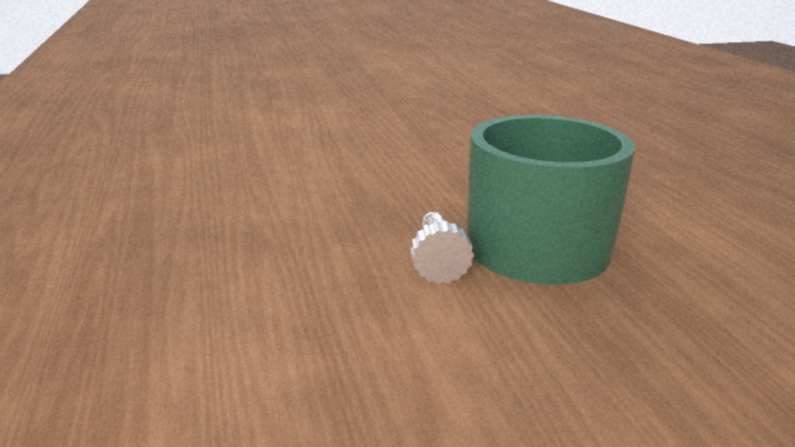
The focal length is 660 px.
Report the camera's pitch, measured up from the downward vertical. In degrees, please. 64
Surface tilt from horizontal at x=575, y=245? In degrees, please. 87
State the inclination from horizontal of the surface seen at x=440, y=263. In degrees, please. 90
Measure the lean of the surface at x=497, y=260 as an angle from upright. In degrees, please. 3
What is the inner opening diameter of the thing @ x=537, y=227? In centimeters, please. 5.5
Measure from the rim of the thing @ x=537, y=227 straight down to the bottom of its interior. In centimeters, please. 4.6
